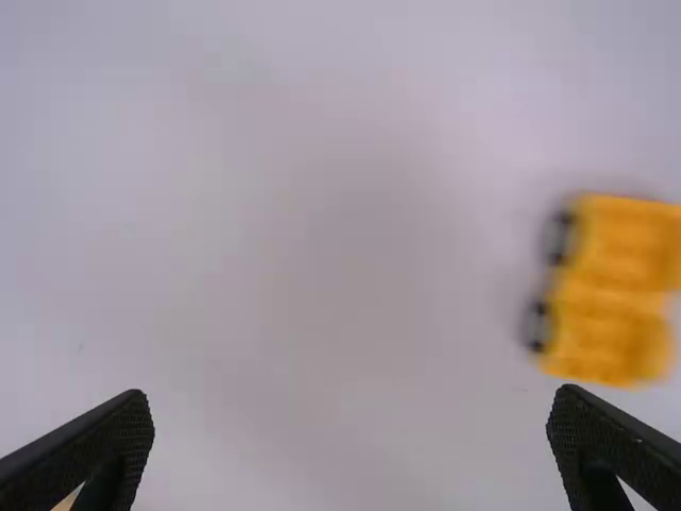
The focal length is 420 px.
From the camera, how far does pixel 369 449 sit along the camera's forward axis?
269 mm

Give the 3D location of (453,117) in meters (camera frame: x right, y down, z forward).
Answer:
(0.053, -0.072, 0.212)

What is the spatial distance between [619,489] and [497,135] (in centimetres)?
17.0

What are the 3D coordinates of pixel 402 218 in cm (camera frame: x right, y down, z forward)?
(2.9, -2.2, 22.9)

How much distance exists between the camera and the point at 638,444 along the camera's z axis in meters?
0.07

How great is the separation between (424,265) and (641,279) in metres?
0.10

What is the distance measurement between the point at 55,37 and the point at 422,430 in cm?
31.7

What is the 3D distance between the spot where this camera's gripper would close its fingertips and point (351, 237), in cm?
14.9

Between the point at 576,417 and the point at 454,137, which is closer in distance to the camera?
the point at 576,417

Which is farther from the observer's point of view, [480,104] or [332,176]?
[332,176]

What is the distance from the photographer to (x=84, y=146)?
9.79 inches

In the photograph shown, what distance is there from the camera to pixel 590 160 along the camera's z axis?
0.21 m

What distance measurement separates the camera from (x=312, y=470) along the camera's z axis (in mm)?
280

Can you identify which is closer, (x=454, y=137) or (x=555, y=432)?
(x=555, y=432)

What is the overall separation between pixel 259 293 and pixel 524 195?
0.16 metres

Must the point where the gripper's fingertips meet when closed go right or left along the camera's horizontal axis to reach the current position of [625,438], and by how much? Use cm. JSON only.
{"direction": "right", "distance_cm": 4.6}

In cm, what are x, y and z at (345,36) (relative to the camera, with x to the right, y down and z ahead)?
(-0.2, -11.3, 21.0)

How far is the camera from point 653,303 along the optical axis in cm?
19.7

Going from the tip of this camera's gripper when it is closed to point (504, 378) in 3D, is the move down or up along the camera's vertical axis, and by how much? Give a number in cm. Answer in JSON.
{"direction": "down", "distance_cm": 3.5}

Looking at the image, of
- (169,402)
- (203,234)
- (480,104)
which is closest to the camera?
(480,104)

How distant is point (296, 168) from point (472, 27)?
11.3 centimetres

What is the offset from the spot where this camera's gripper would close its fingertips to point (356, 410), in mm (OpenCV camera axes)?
(4, 61, 169)

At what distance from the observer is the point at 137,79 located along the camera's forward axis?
233 mm

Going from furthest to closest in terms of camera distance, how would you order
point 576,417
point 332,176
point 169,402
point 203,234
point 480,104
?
point 169,402 > point 203,234 > point 332,176 > point 480,104 > point 576,417

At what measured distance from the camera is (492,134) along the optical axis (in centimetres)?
21.1

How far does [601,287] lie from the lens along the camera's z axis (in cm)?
19.8

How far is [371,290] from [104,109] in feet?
0.62
